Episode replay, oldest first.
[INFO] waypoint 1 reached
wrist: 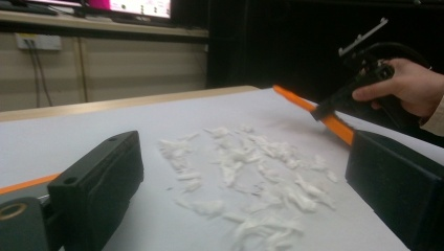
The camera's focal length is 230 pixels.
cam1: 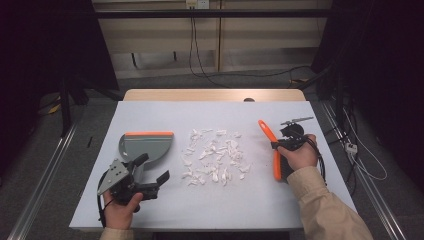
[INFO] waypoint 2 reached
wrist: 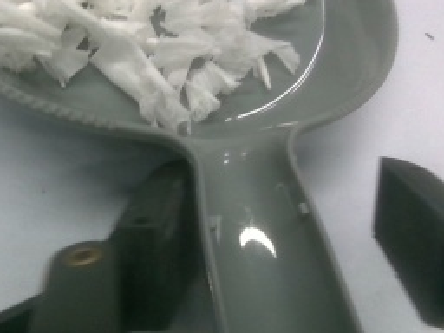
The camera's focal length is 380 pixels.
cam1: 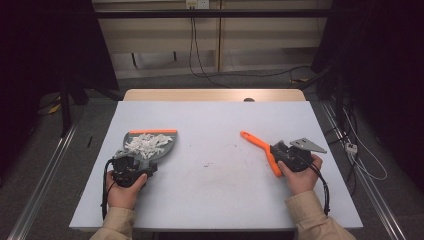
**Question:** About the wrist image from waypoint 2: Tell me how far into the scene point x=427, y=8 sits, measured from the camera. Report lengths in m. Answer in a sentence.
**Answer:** The camera is separated from point x=427, y=8 by 0.21 m.

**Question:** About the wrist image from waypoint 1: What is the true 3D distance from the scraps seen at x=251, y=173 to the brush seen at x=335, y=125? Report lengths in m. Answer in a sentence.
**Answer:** The Euclidean distance from the scraps seen at x=251, y=173 to the brush seen at x=335, y=125 measures 0.20 m.

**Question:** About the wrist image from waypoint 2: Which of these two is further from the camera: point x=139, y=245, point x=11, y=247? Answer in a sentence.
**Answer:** From the camera's viewpoint, the farther of point x=139, y=245 and point x=11, y=247 is point x=11, y=247.

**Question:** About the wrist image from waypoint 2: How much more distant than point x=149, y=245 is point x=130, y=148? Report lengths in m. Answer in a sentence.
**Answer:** Seen from the camera, point x=130, y=148 lies further off than point x=149, y=245 by about 0.05 m.

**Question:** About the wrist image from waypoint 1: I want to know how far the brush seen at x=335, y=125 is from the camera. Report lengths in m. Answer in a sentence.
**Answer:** From the lens, the brush seen at x=335, y=125 is about 0.40 m away.

